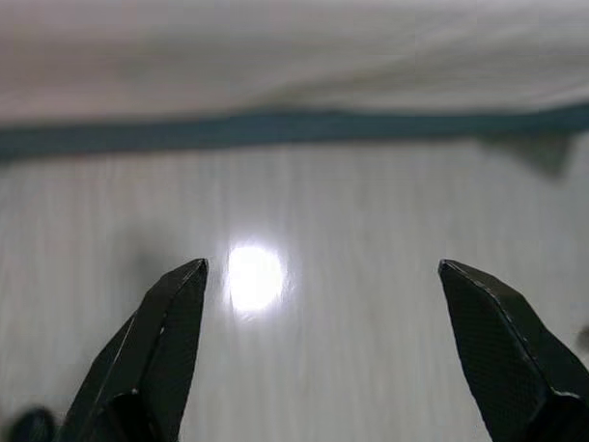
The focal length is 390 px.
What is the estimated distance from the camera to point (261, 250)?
729 millimetres

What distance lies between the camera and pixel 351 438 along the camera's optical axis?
0.735m

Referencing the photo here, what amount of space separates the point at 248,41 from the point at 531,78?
0.407m

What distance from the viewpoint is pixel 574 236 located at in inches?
37.42

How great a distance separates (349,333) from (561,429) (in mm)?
729

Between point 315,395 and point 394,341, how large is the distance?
193mm

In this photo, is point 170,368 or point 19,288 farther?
point 19,288

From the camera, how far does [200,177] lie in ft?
2.337

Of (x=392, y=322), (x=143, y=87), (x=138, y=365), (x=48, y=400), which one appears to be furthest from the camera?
(x=392, y=322)

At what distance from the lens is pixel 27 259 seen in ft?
2.028

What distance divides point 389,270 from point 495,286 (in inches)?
29.30

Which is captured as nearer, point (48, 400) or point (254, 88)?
point (254, 88)

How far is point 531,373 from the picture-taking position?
71 millimetres

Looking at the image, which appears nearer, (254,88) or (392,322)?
(254,88)

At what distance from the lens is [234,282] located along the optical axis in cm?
71.0

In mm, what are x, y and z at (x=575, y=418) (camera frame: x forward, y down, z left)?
(64, 32, -45)

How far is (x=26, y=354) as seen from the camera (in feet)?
1.982

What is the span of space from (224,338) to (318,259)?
22.8cm

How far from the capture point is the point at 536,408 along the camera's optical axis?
0.070 m

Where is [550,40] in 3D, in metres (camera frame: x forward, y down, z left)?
(0.475, -0.219, -0.311)

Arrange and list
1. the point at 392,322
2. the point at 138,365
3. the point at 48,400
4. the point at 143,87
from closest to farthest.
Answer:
the point at 138,365 → the point at 143,87 → the point at 48,400 → the point at 392,322

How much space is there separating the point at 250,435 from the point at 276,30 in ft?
2.123

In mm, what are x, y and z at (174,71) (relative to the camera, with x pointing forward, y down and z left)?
(399, -153, 123)
